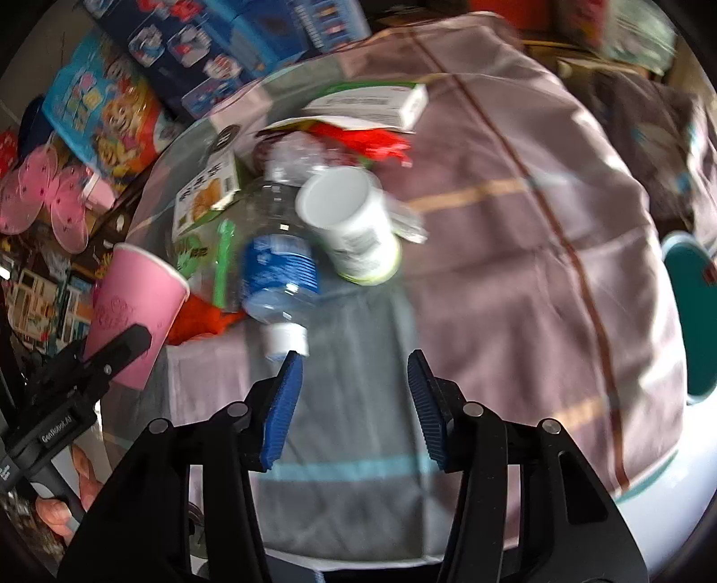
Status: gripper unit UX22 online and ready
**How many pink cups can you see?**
I can see one pink cup.

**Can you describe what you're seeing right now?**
I see a checked cloth with a bottle, a white tub, boxes and wrappers gathered on it, a pink cup held in another gripper at the left, and my own two black jaws in front.

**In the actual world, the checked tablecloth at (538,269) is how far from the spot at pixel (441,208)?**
About 10.1 cm.

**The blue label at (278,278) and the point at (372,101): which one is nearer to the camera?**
The blue label.

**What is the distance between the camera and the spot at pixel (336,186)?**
About 16.5 cm.

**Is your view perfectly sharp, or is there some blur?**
There is some blur.

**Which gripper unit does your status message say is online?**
Unit UX22

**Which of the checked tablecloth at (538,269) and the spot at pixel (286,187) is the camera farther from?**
The spot at pixel (286,187).

